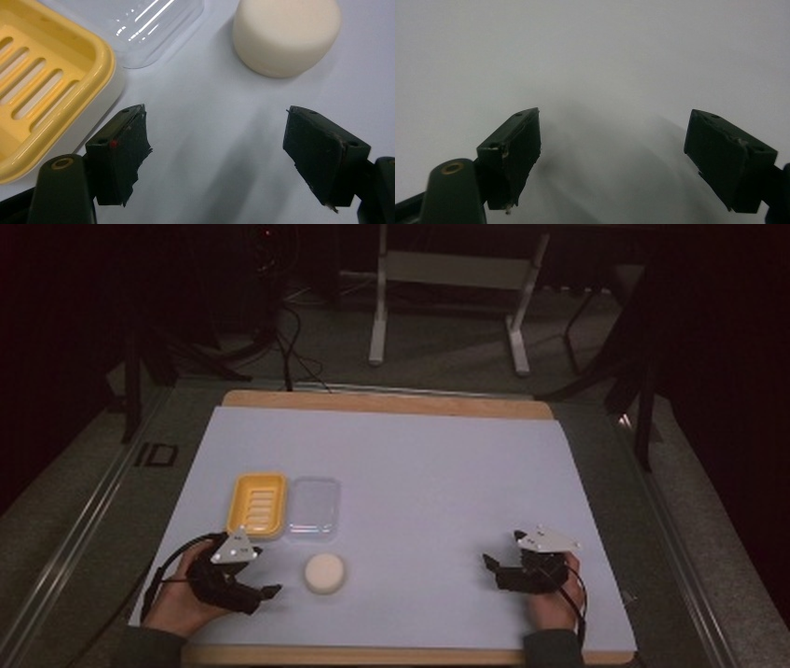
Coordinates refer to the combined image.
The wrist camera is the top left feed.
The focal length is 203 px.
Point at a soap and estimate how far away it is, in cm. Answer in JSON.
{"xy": [287, 36], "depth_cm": 11.5}
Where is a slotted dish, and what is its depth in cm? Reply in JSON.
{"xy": [47, 84], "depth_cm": 14.0}
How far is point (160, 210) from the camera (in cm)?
11.9
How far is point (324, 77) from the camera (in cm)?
14.6
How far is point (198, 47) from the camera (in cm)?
15.8
